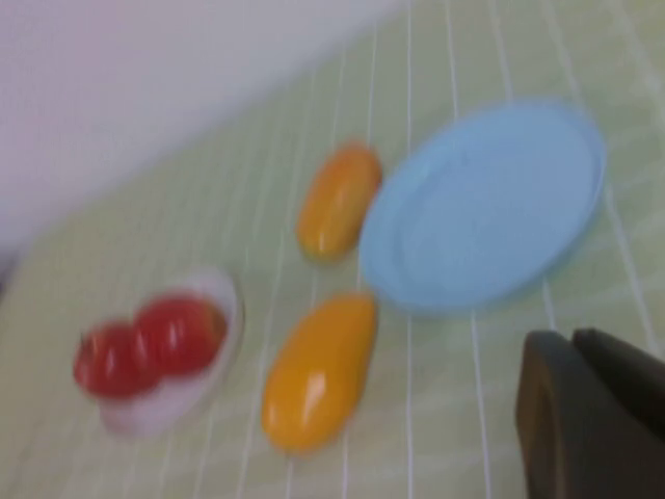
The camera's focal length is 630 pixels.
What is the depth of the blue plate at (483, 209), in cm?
44.8
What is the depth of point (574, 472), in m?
0.071
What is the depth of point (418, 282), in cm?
46.7
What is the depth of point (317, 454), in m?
0.442
